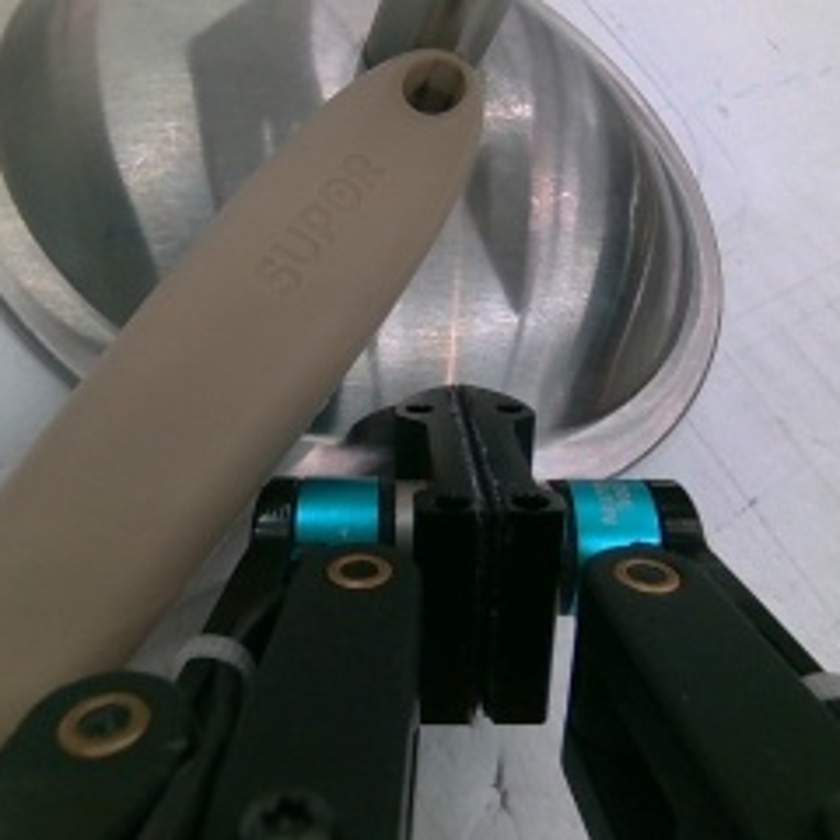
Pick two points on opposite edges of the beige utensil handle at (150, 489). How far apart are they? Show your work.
Actual size ≈ 1.9 cm
Opposite edges: (59, 418), (216, 541)
Size in pixels = sqrt((216 - 59)^2 + (541 - 418)^2) = 199 px
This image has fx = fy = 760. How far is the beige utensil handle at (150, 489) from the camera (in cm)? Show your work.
Distance = focal length * actual size / size in pixels = 760 * 1.9 / 199 = 7.3 cm
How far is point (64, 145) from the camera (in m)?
0.117
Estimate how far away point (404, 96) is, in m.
0.090
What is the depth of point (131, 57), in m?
0.129
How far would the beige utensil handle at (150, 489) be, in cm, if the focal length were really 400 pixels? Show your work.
Distance = focal length * actual size / size in pixels = 400 * 1.9 / 199 = 3.8 cm
